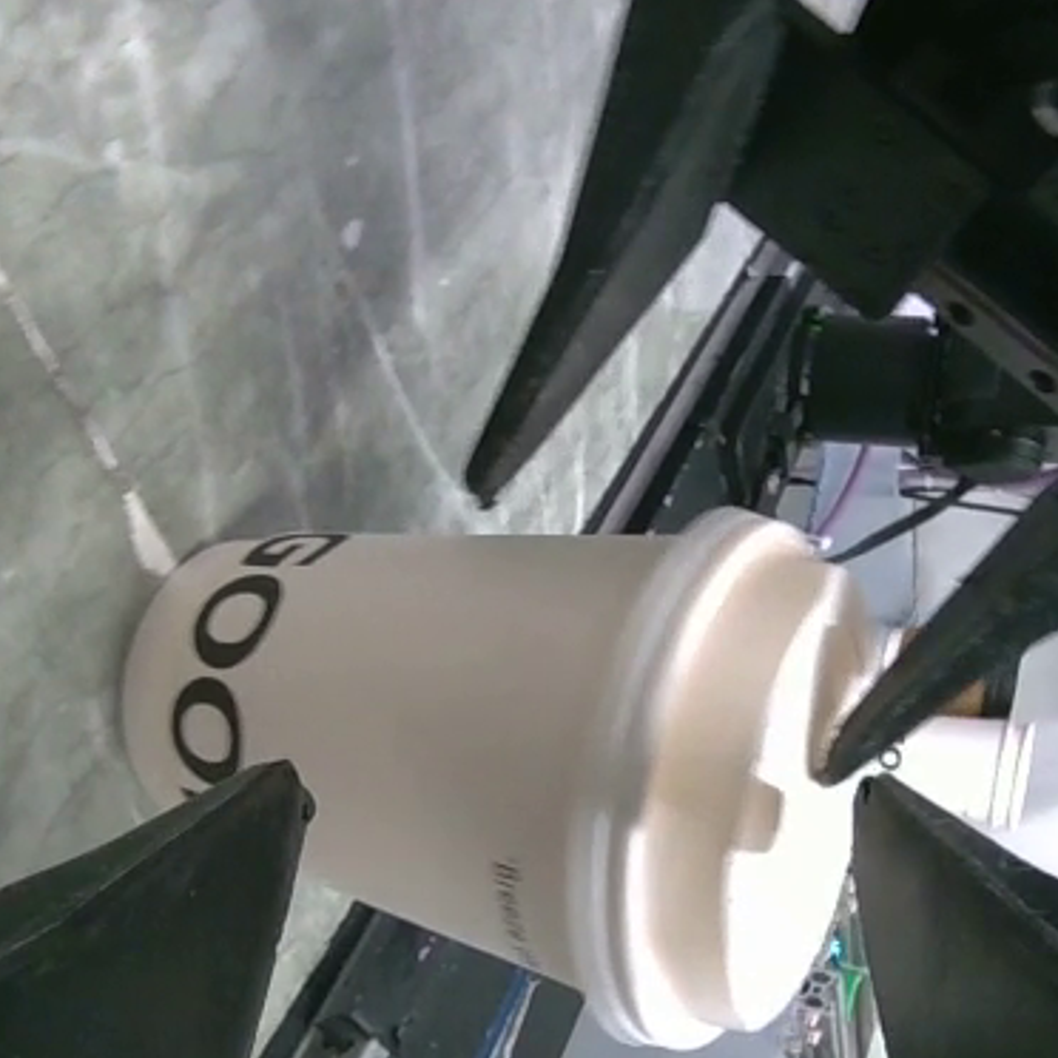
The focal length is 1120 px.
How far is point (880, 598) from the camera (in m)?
0.882
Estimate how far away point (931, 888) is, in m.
0.113
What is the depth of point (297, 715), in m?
0.186
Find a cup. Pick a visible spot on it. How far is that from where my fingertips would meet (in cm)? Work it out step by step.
Where the fingertips would meet: pixel (571, 796), depth ≈ 14.9 cm
Cup: pixel (553, 740), depth ≈ 16.2 cm
Ahead = object depth − fingertip depth = 16.2 − 14.9 = 1.3 cm
Right of the fingertips ≈ -0.3 cm
Down from the fingertips ≈ -0.7 cm
Straight-line distance = √(ahead² + right² + down²) = √(1.3² + (-0.3)² + (-0.7)²) = 1.5 cm
